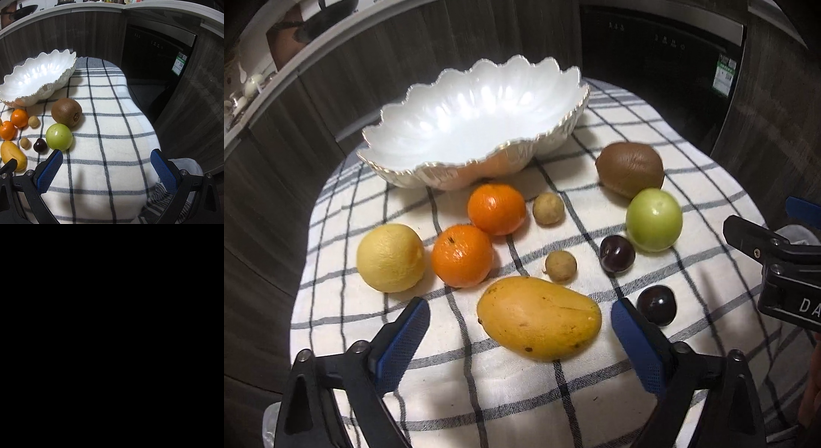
Give me the range from the camera to the white scalloped bowl located at (36,77). Roughly is fine. Answer: around 31 cm
What distance separates the kiwi located at (66,112) from the camera? Roughly is fine. Answer: around 17 cm
Which of the small table located at (113,120) or the green apple located at (59,136) is the shorter distance from the camera? Answer: the green apple
Which of the point at (103,116) or the point at (118,68) is the shorter distance from the camera? Answer: the point at (103,116)
